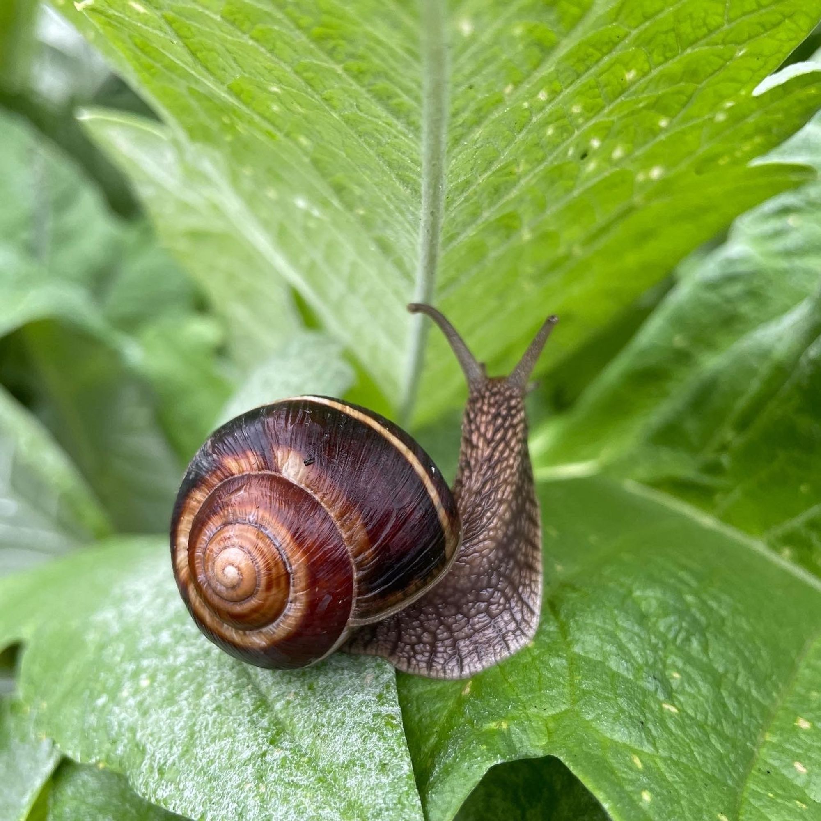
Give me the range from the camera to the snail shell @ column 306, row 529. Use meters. 0.140 meters
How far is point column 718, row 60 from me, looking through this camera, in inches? 5.1 inches
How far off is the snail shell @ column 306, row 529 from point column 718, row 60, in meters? 0.072 meters
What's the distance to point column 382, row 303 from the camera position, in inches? 6.3 inches
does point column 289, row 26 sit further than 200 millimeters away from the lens no
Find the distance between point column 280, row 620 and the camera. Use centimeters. 13.7 centimeters
